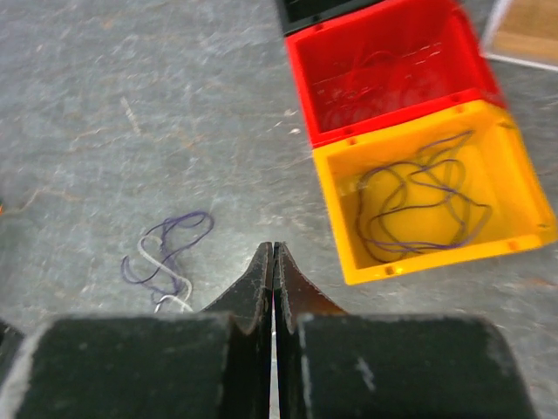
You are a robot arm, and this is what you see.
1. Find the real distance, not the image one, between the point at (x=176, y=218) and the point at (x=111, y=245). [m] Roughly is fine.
0.09 m
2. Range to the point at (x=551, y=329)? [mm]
290 mm
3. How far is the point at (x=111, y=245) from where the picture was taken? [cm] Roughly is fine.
42 cm
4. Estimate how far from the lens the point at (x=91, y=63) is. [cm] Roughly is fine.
50 cm
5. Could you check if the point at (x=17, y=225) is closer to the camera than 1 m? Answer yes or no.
Yes
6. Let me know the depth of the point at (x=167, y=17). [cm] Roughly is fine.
48 cm
